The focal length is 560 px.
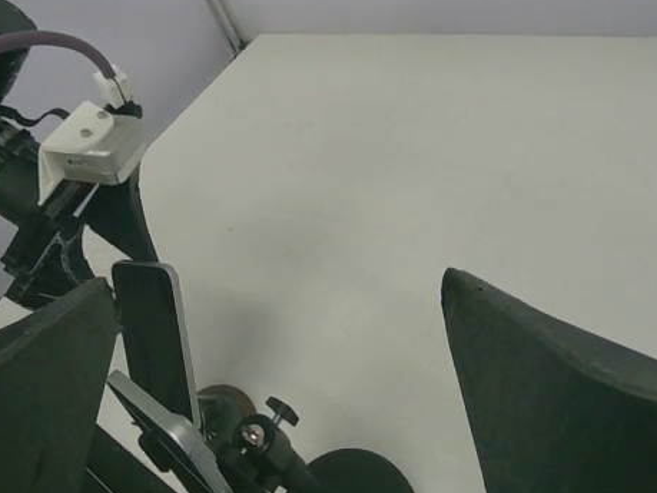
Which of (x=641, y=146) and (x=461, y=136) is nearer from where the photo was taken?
(x=641, y=146)

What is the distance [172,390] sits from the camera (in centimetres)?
41.3

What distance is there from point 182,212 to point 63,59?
1.189 ft

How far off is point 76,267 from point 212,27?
0.861 metres

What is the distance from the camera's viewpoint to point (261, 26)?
3.464 feet

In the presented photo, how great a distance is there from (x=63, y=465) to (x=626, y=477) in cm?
9.9

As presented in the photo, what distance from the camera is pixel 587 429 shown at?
0.083 metres

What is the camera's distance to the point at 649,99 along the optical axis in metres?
0.618

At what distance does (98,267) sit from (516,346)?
74.1 cm

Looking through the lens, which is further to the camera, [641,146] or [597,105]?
[597,105]

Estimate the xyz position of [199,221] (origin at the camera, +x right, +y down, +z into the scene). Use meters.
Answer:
(-0.175, -0.034, 0.745)

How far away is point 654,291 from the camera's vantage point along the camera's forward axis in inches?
18.95

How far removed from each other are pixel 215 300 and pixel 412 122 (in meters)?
0.338

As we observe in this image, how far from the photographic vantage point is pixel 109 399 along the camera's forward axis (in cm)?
59.4

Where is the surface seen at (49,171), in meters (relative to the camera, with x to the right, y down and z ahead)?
(-0.171, -0.046, 0.327)

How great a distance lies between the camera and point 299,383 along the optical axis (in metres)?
0.534

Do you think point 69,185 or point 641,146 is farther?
point 641,146

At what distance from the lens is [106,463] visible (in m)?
0.545

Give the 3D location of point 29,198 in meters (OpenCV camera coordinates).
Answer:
(-0.196, -0.031, 0.349)

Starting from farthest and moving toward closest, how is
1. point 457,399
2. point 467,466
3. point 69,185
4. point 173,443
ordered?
1. point 457,399
2. point 467,466
3. point 69,185
4. point 173,443

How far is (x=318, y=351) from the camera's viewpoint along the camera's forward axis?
0.549m

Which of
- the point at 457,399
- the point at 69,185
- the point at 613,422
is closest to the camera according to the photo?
the point at 613,422

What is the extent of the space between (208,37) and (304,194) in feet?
1.819
